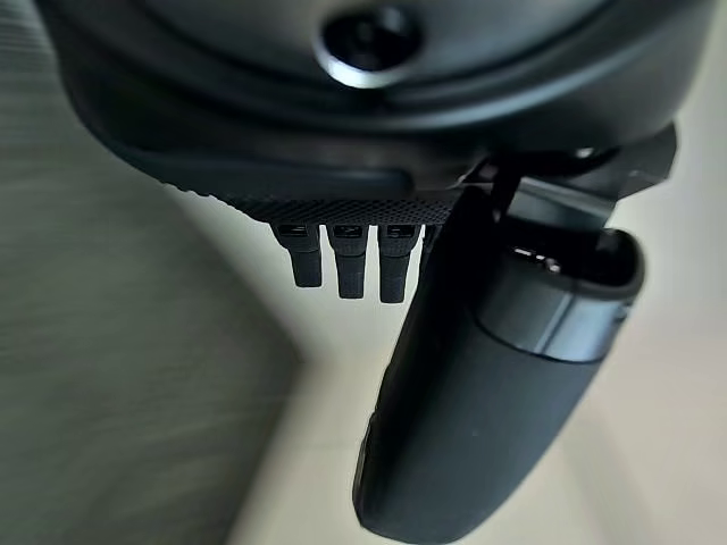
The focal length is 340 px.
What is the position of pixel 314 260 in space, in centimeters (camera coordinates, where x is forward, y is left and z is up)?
(15.9, 3.0, 1.2)

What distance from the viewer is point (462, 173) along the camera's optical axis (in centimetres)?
6.5

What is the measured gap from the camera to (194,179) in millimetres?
65

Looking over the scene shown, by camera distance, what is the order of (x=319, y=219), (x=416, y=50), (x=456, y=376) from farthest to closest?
(x=319, y=219) > (x=456, y=376) > (x=416, y=50)

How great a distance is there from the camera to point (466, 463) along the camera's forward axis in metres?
0.076

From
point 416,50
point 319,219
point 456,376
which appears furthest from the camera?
point 319,219

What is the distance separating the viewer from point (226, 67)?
0.161ft

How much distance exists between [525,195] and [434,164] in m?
0.017

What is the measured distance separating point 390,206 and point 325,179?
0.100 ft

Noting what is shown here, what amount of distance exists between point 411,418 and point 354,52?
0.236 feet

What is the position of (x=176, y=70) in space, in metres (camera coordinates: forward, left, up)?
(0.049, 0.029, 0.031)

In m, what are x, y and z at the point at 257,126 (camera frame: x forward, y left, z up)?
(0.053, 0.019, 0.025)

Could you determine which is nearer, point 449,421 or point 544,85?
point 544,85

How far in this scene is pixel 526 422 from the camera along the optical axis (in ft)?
0.235

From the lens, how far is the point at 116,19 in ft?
0.144

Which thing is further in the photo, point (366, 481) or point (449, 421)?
point (366, 481)

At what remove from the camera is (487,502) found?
0.081 meters

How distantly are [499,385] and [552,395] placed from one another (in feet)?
0.039

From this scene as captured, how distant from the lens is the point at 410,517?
0.085 m

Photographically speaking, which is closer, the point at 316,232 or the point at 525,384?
the point at 525,384

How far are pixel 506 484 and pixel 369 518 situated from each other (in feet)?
0.129

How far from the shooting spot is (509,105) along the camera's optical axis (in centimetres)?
5.2

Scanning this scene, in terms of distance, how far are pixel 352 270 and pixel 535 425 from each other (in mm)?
103
